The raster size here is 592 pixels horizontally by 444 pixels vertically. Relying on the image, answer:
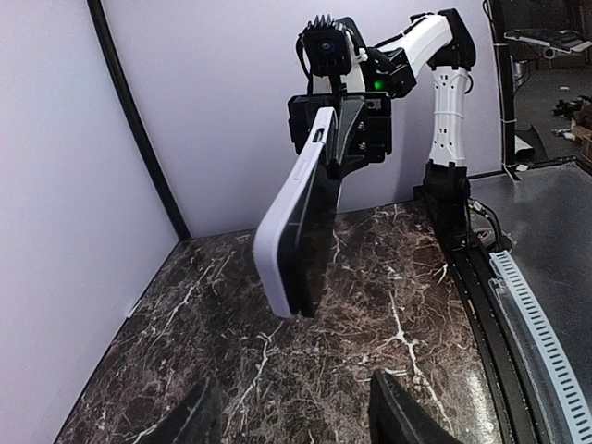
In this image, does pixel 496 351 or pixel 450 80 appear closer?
pixel 496 351

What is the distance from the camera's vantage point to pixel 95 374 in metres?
0.523

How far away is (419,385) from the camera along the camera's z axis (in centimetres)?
36.2

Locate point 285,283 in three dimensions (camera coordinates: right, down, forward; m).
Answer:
(-0.002, 0.030, 0.157)

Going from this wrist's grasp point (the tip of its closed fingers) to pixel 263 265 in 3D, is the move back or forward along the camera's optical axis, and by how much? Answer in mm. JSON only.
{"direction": "forward", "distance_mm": 58}

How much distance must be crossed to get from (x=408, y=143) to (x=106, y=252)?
81.2 centimetres

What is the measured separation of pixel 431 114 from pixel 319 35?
617mm

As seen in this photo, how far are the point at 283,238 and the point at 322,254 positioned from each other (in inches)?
1.94

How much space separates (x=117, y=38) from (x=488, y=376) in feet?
3.706

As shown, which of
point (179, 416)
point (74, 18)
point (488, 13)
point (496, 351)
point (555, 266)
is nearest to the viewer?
point (179, 416)

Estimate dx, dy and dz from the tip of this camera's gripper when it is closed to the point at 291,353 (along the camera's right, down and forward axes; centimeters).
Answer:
(0.3, 15.4, 38.5)

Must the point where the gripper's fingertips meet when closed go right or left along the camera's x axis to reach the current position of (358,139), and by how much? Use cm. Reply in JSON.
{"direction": "right", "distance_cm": 6.0}

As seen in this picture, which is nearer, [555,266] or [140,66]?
[555,266]

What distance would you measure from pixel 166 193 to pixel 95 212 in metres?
0.298

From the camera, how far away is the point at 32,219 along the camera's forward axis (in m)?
0.492

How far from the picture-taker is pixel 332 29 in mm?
222

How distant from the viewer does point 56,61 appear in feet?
1.837

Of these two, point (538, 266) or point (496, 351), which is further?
point (538, 266)

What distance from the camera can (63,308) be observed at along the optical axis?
0.527 metres

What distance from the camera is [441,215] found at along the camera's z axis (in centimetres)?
61.1

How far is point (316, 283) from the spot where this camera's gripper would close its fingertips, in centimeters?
9.3

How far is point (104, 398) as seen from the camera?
46.3cm

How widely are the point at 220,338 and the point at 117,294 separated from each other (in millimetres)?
330

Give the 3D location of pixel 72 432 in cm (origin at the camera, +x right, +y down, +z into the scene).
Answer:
(-39.2, 38.0, 39.5)

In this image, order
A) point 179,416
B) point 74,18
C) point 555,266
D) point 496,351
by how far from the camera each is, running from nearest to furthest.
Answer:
point 179,416, point 496,351, point 555,266, point 74,18

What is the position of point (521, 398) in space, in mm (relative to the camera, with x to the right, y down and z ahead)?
(297, 223, 286)

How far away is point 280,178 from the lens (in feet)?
2.901
